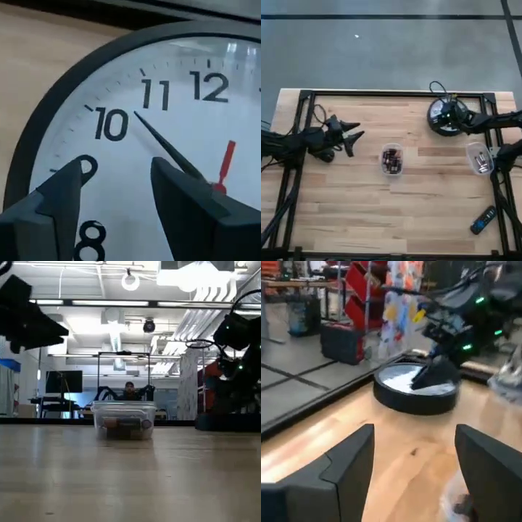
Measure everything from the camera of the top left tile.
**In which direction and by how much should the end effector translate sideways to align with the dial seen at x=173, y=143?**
3.4 centimeters to the right

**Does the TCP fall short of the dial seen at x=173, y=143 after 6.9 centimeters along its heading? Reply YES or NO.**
NO

